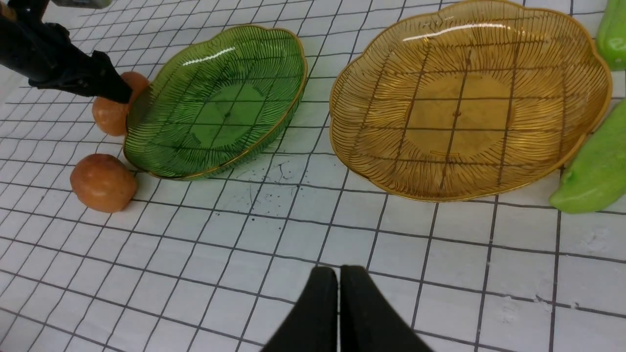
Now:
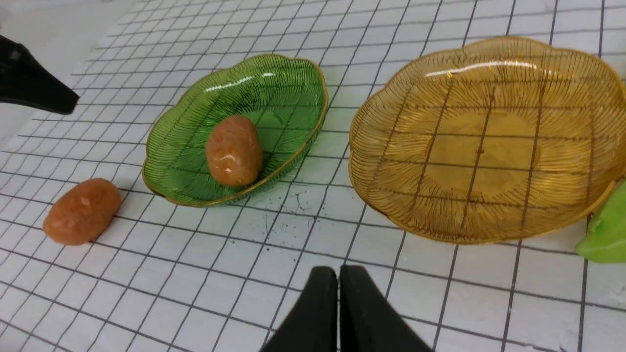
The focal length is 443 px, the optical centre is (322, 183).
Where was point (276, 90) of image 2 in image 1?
[254, 63]
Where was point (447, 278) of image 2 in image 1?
[428, 237]
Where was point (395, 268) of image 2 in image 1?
[378, 230]
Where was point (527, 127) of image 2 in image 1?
[502, 88]
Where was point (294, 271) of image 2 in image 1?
[279, 239]
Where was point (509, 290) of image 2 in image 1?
[487, 245]
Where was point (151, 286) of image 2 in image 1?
[137, 261]
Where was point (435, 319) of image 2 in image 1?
[417, 277]
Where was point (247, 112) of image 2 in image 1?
[226, 86]
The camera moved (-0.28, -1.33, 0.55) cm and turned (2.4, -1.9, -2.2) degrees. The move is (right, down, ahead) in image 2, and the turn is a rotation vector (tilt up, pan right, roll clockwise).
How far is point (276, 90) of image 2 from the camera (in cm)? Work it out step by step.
Match in image 1: (254, 63)
Lens distortion: small
Without the rotation = (254, 63) rotated by (-2.4, 1.9, 2.2) degrees = (274, 81)
Shift in y = 81 - 90 = -9 px, too small to triangulate
Estimated depth: about 60.1 cm
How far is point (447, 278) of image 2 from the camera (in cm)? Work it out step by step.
Match in image 1: (428, 237)
Lens distortion: small
Without the rotation = (428, 237) rotated by (-2.4, 1.9, 2.2) degrees = (442, 261)
Shift in y = 261 - 278 = -17 px
Pixels from centre = 261 - 183 = 78 px
Depth = (focal length * move down - pixels from centre * move ahead) / shift = (443 * (-1.33) - 78 * 0.55) / (-17) = (-589.19 - 42.9) / (-17) = -632.09 / (-17) = 37.2 cm
